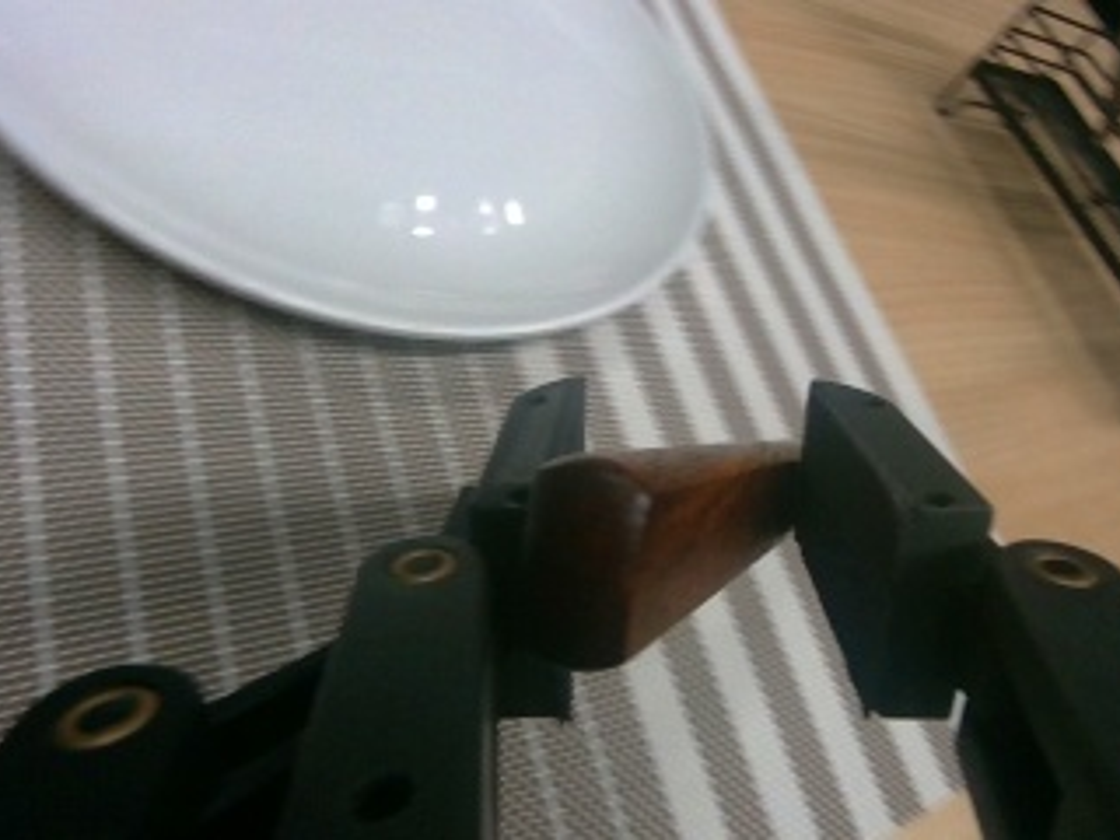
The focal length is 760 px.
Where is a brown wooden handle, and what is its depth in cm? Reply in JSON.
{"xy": [617, 568], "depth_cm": 6.8}
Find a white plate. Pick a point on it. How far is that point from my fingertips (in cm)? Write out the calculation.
Where the fingertips would meet: pixel (691, 470), depth ~ 11.4 cm
White plate: pixel (418, 166), depth ~ 20.7 cm
Ahead = object depth - fingertip depth = 20.7 - 11.4 = 9.3 cm
Right of the fingertips ~ -6.7 cm
Down from the fingertips ~ -7.7 cm
Total distance = sqrt(ahead**2 + right**2 + down**2) = sqrt(9.3**2 + (-6.7)**2 + (-7.7)**2) = 13.8 cm
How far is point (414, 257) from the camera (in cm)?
19.0
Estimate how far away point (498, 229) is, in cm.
20.8
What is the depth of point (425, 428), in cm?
17.5
